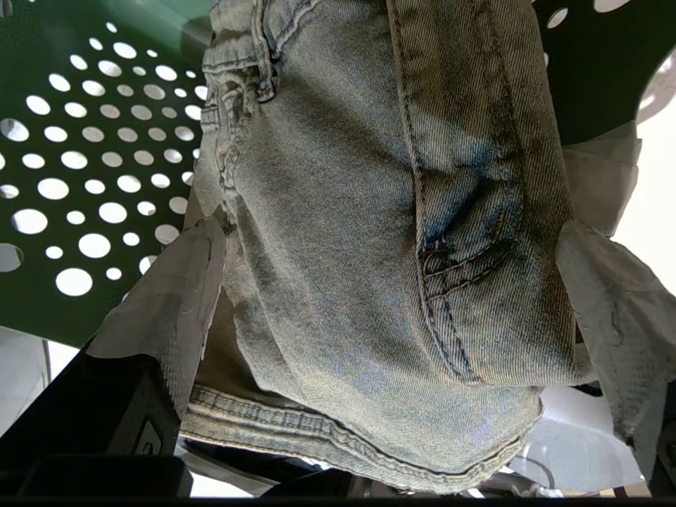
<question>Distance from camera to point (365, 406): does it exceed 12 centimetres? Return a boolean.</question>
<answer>True</answer>
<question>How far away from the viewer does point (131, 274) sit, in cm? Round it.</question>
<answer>33</answer>
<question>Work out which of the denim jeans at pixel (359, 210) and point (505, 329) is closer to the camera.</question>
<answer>point (505, 329)</answer>
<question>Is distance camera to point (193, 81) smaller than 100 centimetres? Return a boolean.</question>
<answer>True</answer>
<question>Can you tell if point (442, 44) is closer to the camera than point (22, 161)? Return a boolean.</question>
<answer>True</answer>
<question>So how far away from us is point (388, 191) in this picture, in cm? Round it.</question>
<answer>17</answer>
